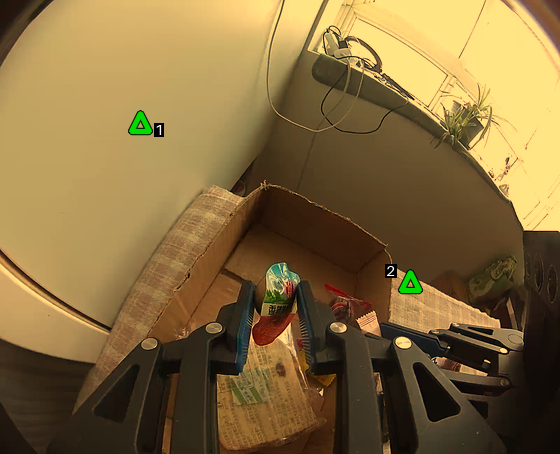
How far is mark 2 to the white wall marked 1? 0.397m
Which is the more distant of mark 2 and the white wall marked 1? mark 2
